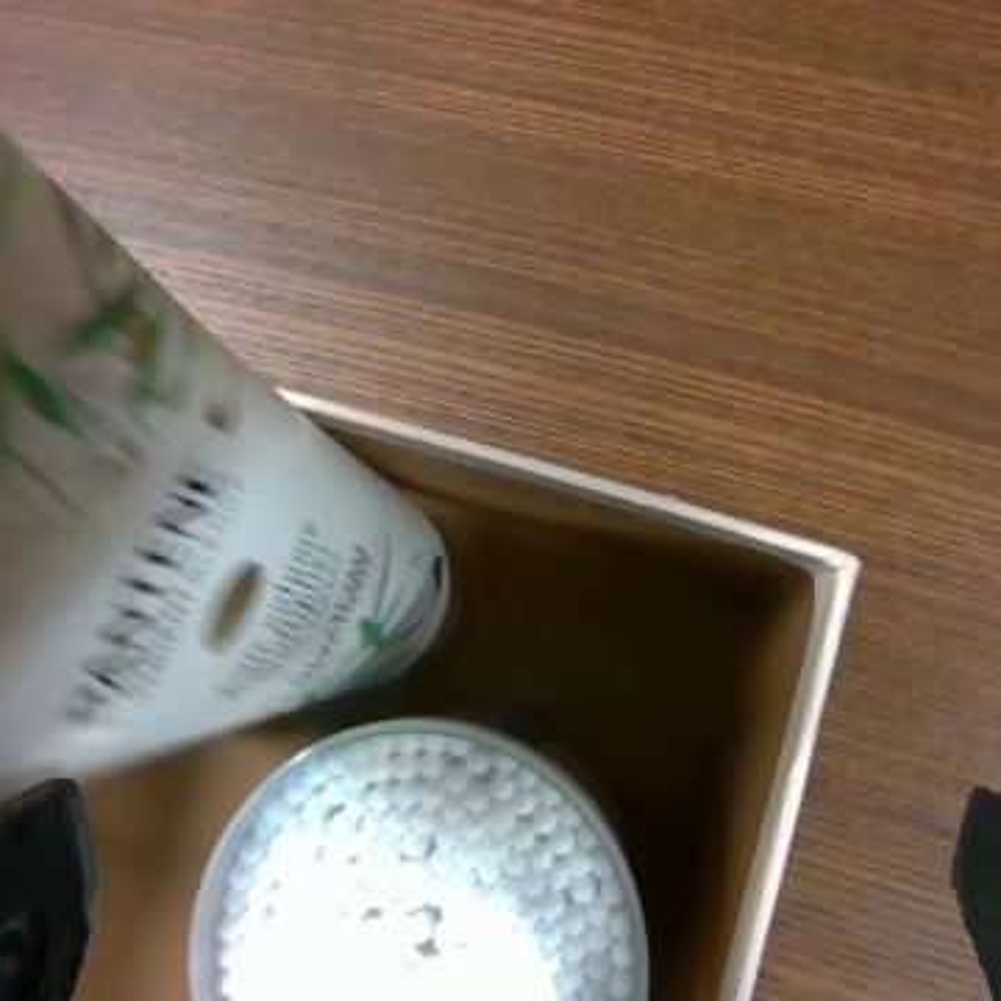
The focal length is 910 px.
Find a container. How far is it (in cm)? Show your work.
Pixel: (418, 874)
Edge pixels: (212, 859), (621, 859)
Size in the image = 621 - 212 = 409 px
Physical size: about 7.4 cm
Distance = focal length * physical size / size in the image = 910 * 7.4 / 409 = 16.5 cm
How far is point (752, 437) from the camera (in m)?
0.24
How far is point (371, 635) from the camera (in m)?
0.18
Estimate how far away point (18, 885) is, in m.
0.08
